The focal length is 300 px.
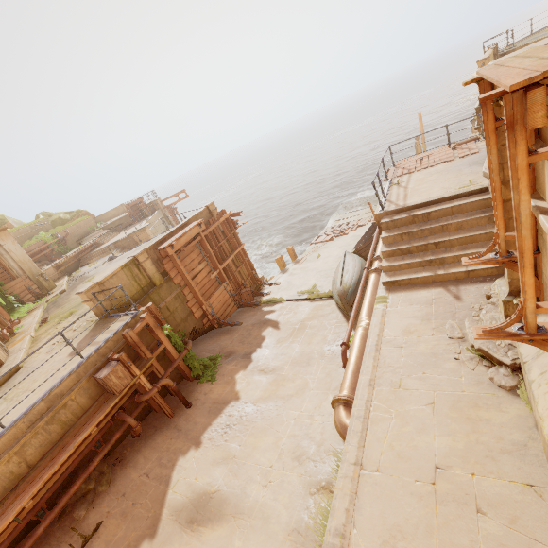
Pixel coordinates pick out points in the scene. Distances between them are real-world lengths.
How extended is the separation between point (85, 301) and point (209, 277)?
564 centimetres

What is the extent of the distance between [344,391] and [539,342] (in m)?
4.29

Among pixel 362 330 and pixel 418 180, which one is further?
pixel 418 180

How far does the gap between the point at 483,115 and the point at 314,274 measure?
42.9ft

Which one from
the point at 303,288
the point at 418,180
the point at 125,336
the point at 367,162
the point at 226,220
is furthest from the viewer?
the point at 367,162

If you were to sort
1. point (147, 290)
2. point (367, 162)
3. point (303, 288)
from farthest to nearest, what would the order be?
1. point (367, 162)
2. point (303, 288)
3. point (147, 290)

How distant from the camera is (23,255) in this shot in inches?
739

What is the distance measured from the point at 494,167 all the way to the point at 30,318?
60.8 ft

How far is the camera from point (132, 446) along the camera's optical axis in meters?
8.14

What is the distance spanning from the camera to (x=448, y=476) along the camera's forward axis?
426 centimetres

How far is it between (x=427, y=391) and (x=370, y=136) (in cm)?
7766

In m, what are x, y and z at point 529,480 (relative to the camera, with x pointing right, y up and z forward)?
(3.31, -2.68, 3.89)

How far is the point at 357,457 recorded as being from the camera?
4949 millimetres

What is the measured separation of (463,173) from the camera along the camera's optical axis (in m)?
10.0

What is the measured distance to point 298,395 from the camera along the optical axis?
8725 millimetres

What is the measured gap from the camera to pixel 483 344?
18.5 feet

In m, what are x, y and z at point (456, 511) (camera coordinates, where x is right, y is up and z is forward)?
(2.39, -3.11, 3.90)

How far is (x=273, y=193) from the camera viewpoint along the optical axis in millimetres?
61448

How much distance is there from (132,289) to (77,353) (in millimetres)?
3900

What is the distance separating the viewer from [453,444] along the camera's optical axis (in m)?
4.59

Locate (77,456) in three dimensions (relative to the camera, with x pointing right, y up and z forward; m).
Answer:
(-4.79, -4.46, 7.19)

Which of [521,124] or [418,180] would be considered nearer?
[521,124]

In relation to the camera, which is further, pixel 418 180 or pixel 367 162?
pixel 367 162
